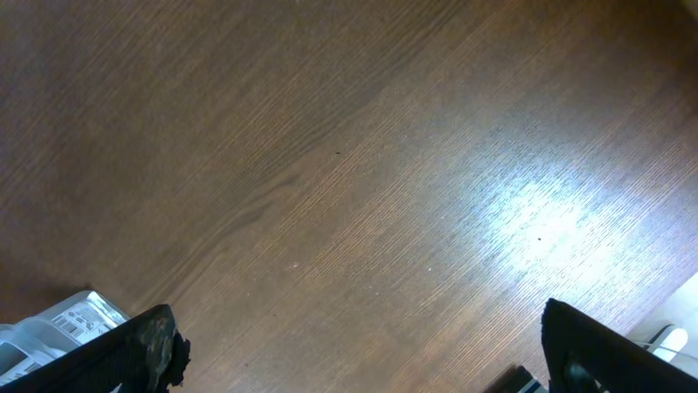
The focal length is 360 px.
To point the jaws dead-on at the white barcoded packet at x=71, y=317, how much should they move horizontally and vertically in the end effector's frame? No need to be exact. 0.23 meters left / 0.15 meters down
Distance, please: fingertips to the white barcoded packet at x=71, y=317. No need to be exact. 0.31 meters
